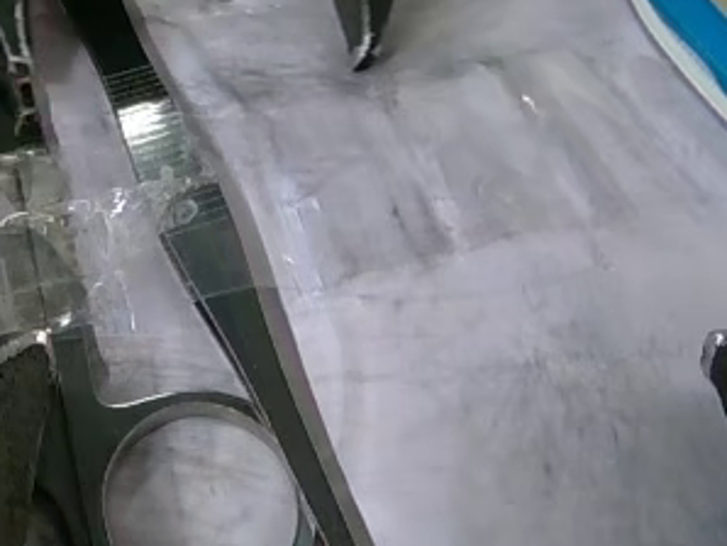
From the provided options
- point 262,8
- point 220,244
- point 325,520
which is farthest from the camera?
point 262,8

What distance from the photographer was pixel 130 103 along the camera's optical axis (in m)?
0.133

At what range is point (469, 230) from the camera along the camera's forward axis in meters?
0.122

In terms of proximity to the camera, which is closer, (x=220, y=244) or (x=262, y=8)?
(x=220, y=244)

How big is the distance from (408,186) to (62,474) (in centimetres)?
5.8

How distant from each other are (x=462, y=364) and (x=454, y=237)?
0.019 metres

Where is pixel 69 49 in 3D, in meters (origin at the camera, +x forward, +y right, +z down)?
(0.140, -0.044, -0.033)

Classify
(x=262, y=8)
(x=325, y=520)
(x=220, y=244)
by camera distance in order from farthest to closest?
(x=262, y=8) > (x=220, y=244) > (x=325, y=520)

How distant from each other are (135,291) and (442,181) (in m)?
0.043

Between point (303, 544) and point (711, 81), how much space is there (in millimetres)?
93

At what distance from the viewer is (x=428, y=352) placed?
4.33 inches

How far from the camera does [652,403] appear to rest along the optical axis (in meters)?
0.108

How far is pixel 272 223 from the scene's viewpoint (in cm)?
12.1

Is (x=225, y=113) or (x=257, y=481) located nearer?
(x=257, y=481)

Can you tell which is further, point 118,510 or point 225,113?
point 225,113

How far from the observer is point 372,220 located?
0.401 feet

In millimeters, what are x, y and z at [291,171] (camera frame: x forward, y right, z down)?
(127, -10, -13)

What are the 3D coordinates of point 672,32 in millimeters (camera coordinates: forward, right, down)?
(152, 47, -37)

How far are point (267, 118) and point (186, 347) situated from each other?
1.58 inches

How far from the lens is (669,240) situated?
12.3 cm

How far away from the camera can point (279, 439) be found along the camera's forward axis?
102mm

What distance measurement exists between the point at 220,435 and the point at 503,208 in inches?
1.85

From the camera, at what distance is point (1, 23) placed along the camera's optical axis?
12.6cm
